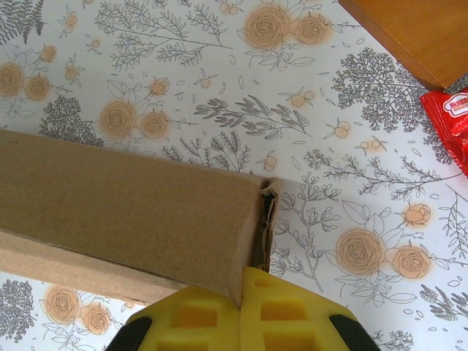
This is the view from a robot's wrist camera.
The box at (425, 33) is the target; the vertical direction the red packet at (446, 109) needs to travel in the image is up.
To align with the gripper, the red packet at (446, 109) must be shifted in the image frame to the left.
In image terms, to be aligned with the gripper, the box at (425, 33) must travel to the left.
